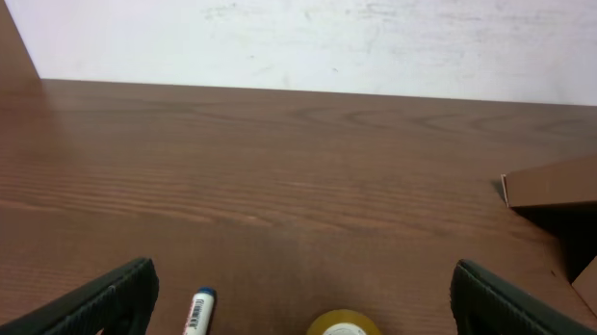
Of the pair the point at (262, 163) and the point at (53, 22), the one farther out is the point at (53, 22).
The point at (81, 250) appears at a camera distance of 284 mm.
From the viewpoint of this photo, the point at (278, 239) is 300 mm away.
